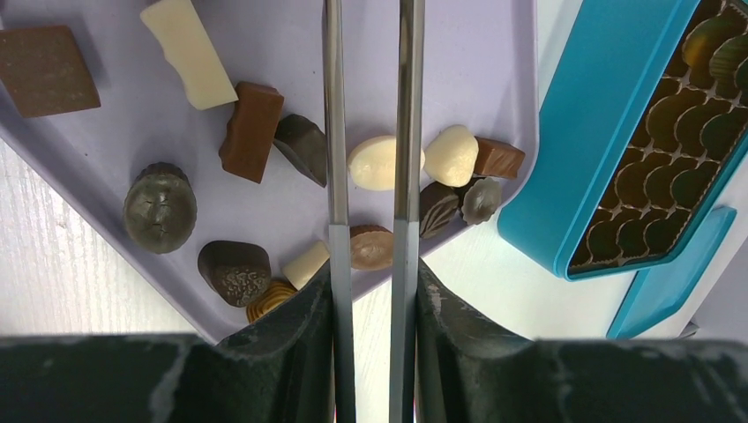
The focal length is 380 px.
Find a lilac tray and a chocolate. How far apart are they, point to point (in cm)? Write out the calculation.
Lilac tray: pixel (89, 147), depth: about 13.7 cm
Chocolate: pixel (45, 75), depth: about 11.0 cm
Difference across the image: about 1.8 cm
Depth difference = 13.7 - 11.0 = 2.7 cm
Distance = sqrt(difference across the image^2 + depth difference^2) = sqrt(1.8^2 + 2.7^2) = 3.2 cm
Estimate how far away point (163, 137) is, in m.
0.15
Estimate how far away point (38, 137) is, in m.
0.13
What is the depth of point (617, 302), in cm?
47.4
